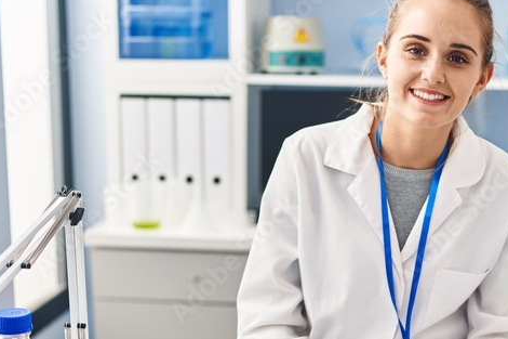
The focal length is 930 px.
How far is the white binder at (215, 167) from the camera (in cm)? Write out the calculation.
Endpoints: (216, 98), (216, 220)
True size ~ 37.4 cm
Size in pixels = 220 - 98 = 122 px
Depth = focal length * true size / size in pixels = 930 * 37.4 / 122 = 285.1 cm
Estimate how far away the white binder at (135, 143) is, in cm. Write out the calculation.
Endpoints: (127, 96), (129, 179)
True size ~ 25.5 cm
Size in pixels = sqrt((129 - 127)**2 + (179 - 96)**2) = 83 px
Depth = focal length * true size / size in pixels = 930 * 25.5 / 83 = 285.7 cm
